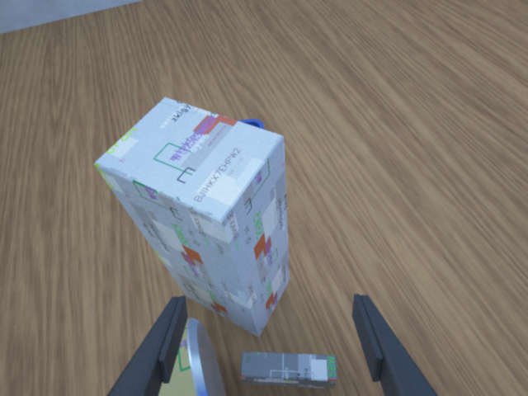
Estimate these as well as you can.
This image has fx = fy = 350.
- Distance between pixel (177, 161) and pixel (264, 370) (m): 0.160
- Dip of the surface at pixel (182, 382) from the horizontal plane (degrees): 7
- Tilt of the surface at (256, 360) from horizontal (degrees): 0
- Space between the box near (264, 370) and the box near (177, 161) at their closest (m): 0.018
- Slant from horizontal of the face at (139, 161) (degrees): 0
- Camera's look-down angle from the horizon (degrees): 53
